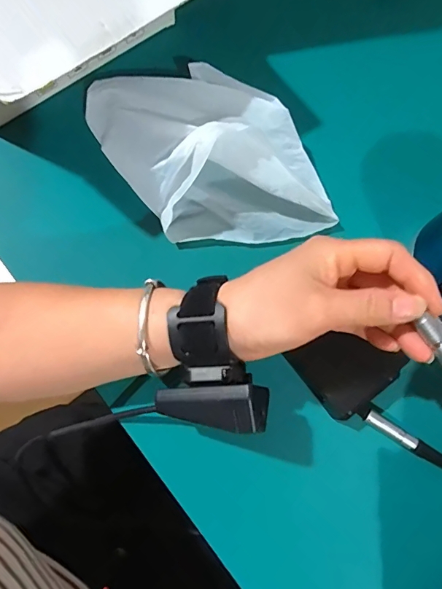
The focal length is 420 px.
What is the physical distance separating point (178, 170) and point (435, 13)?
1.039 ft

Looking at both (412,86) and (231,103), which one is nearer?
(231,103)

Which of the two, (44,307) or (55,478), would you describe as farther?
(55,478)

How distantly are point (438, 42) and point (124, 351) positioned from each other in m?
0.42

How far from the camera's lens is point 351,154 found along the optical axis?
0.38 metres

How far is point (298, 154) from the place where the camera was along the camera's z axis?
1.117 feet

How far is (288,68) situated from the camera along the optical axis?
0.39m

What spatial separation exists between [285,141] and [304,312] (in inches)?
6.63

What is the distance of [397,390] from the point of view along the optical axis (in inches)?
12.77

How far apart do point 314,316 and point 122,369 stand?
0.437ft

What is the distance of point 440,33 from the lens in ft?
1.35

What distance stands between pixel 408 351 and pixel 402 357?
0.181ft

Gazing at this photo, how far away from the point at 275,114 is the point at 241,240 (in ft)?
0.34

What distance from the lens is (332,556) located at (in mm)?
302

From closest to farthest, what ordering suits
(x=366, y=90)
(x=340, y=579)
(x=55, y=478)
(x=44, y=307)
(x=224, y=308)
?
(x=224, y=308) < (x=44, y=307) < (x=340, y=579) < (x=366, y=90) < (x=55, y=478)

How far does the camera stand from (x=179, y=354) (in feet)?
0.83

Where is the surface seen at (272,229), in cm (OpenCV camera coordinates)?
(4.3, -5.4, 34.8)

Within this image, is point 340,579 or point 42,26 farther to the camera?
point 340,579

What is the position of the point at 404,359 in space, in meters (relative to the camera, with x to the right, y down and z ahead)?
(0.132, 0.047, 0.302)

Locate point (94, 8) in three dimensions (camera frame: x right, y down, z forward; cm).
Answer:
(-7.8, -17.7, 25.9)

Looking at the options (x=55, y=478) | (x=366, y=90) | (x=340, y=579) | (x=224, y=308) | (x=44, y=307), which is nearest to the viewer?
(x=224, y=308)

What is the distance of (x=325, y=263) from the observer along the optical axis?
0.24 metres

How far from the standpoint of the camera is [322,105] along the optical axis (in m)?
0.39
